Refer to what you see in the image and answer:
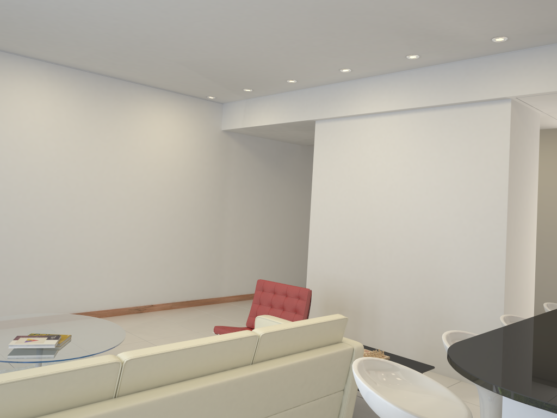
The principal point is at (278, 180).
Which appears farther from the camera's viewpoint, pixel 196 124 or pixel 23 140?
pixel 196 124

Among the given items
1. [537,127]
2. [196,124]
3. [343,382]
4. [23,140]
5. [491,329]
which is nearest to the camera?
[343,382]

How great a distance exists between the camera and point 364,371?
6.28ft

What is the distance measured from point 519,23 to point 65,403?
13.3 ft

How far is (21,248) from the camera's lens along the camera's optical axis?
567 centimetres

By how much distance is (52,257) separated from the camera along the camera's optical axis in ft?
19.4

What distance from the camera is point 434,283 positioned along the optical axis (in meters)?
5.01

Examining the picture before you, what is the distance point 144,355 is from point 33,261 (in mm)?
4342

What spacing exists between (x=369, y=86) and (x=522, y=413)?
182 inches

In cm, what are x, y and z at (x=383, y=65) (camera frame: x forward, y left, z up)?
(521, -113, 125)

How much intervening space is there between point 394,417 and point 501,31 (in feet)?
11.6

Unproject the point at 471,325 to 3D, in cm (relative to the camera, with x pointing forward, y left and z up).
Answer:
(470, -188, -141)

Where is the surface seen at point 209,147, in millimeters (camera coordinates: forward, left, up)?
(7549, 1087, 522)

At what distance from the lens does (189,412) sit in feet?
7.37

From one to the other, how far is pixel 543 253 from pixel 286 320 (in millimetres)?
5523

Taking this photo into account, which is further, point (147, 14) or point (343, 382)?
point (147, 14)

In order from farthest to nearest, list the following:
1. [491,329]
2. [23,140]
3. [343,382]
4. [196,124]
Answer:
[196,124]
[23,140]
[491,329]
[343,382]

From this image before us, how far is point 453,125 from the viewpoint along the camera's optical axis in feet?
16.4

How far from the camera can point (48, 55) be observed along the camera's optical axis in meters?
5.62

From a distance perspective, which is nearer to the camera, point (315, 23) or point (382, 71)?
point (315, 23)

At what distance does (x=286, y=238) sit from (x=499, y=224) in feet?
15.3

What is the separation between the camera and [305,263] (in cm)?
912

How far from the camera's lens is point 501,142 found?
183 inches
